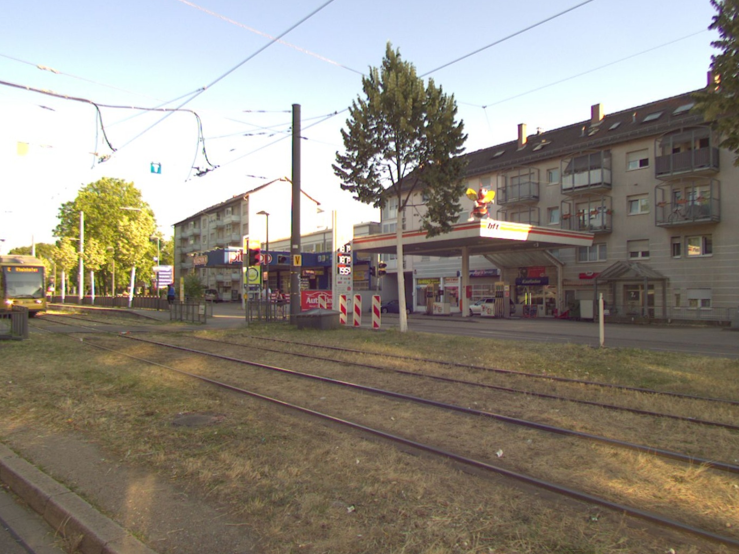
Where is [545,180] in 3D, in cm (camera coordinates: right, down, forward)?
(1346, -716, 4071)

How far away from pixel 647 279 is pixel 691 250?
12.2 feet

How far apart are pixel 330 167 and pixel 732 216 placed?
26.9 metres

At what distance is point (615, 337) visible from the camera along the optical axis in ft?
59.4

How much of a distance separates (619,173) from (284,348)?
100.0 ft

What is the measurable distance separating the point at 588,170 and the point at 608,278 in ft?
24.1

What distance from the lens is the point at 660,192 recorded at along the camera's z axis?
33.9 meters

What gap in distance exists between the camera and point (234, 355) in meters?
12.4

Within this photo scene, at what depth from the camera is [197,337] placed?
17.7 metres

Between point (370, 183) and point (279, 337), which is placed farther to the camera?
point (279, 337)

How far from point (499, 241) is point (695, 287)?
40.1 ft

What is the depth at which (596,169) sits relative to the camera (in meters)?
36.2

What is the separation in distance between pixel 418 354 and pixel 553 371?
3515mm

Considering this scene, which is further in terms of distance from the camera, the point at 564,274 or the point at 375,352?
the point at 564,274

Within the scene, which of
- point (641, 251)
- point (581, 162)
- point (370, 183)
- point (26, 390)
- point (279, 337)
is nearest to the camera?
point (26, 390)

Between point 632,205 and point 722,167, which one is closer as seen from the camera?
point 722,167

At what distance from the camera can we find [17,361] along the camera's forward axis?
10.5m

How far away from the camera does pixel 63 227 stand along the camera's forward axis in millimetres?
70467

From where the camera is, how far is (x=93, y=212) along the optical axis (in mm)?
69633

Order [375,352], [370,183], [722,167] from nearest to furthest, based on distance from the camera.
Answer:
[375,352] < [370,183] < [722,167]

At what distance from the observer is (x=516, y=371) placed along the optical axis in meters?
9.67

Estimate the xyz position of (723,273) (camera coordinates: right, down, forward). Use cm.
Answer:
(2067, -19, 3104)

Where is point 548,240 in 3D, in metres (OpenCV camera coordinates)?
(10.72, -2.10, 31.81)
